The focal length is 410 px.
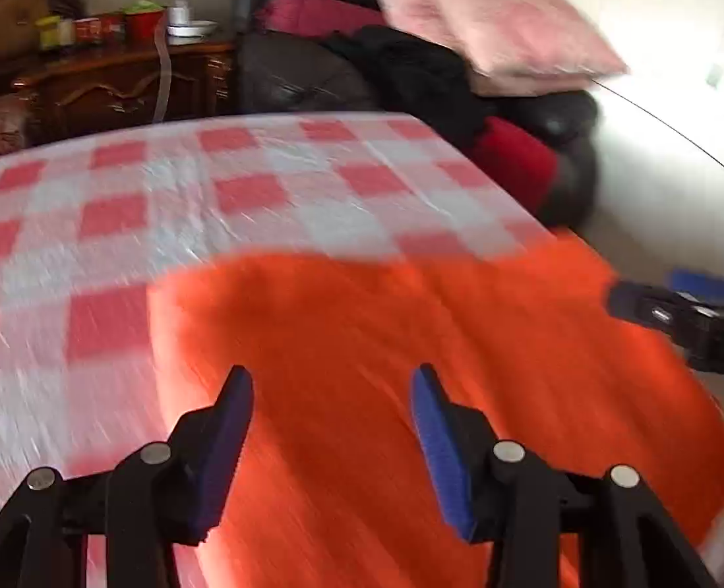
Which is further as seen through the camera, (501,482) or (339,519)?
(339,519)

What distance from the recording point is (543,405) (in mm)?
199

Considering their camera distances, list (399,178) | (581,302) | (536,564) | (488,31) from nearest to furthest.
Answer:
(536,564), (581,302), (399,178), (488,31)

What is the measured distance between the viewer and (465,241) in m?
0.319

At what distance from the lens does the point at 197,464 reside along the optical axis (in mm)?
73

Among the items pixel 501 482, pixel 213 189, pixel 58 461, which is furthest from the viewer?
pixel 213 189

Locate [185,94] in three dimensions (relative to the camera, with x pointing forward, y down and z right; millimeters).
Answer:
(837, -485, -425)

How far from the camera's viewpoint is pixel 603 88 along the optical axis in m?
0.868

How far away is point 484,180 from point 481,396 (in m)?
0.287

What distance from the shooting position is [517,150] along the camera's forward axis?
0.681 m

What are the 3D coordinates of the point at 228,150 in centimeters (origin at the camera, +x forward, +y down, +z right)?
(36.1, -13.8, -12.8)

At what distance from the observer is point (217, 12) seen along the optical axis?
1035 millimetres

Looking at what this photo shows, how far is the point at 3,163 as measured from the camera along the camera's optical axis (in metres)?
0.296

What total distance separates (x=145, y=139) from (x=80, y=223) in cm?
15.1

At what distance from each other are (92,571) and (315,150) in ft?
1.260

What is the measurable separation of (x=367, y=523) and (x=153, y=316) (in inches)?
5.52

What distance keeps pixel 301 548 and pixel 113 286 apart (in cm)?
18.8

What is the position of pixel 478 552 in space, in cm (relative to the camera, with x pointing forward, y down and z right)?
(14.3, 11.0, 5.1)

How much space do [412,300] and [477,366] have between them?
0.168 feet

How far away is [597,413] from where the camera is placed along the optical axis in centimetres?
19.9

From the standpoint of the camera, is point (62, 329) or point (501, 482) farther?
point (62, 329)

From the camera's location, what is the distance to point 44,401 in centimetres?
15.7

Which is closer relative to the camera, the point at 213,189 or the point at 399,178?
the point at 213,189
